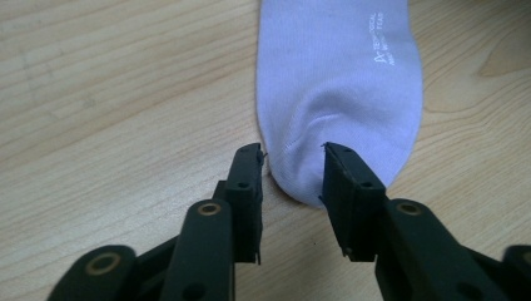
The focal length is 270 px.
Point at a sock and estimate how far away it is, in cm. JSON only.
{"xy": [340, 77], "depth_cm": 11.1}
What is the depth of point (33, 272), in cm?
10.1
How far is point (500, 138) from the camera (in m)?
0.134
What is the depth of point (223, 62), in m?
0.136
